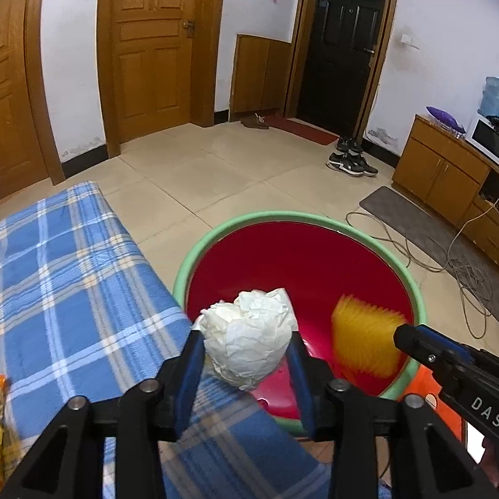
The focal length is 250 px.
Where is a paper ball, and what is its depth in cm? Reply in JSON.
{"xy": [248, 334], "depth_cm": 10.1}
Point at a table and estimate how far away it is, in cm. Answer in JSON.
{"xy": [46, 280], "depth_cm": 18.4}
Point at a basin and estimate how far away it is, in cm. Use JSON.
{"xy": [415, 297], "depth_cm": 21.1}
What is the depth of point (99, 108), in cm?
117.7
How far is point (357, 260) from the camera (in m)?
0.292
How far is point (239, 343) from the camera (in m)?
0.100
